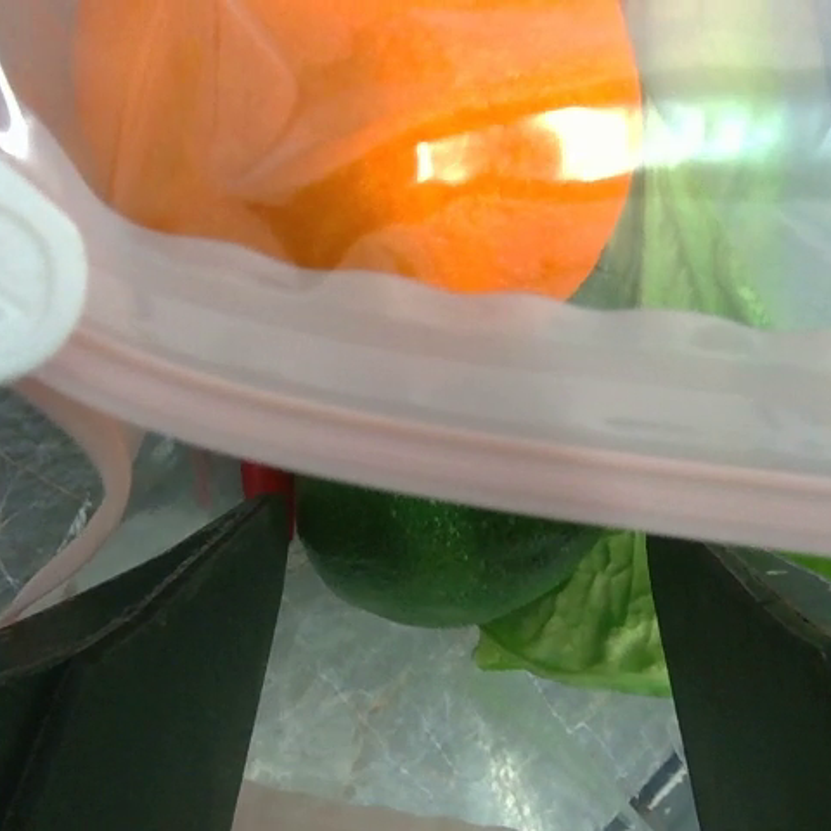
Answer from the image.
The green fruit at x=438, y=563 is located 1.2 cm from the end effector's fingertips.
